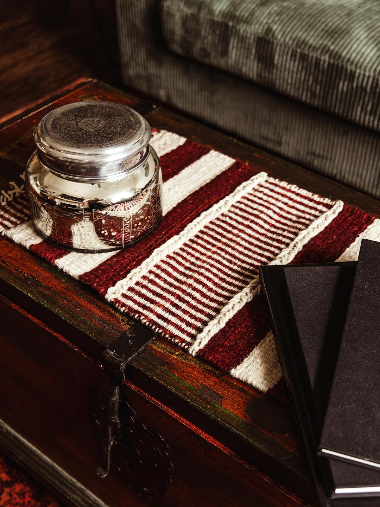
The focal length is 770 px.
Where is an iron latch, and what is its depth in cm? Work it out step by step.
Location: (116, 381)
Endpoints: (98, 474), (134, 325)
Apparent size = √((134 − 98)² + (474 − 325)²) = 153 px
Actual size ≈ 11.7 cm
Distance = focal length × actual size ÷ apparent size = 770 × 11.7 ÷ 153 = 58.9 cm
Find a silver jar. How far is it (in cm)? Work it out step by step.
Location: (94, 177)
Endpoints: (89, 102), (98, 251)
Apparent size = √((98 − 89)² + (251 − 102)²) = 149 px
Actual size ≈ 12.1 cm
Distance = focal length × actual size ÷ apparent size = 770 × 12.1 ÷ 149 = 62.5 cm
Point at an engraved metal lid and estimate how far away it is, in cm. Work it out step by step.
Location: (91, 139)
Endpoints: (35, 142), (150, 136)
Apparent size = √((150 − 35)² + (142 − 136)²) = 115 px
Actual size ≈ 9.1 cm
Distance = focal length × actual size ÷ apparent size = 770 × 9.1 ÷ 115 = 60.9 cm
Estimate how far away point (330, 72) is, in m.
0.844
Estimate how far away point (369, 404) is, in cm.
50.7
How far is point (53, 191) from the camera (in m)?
0.614
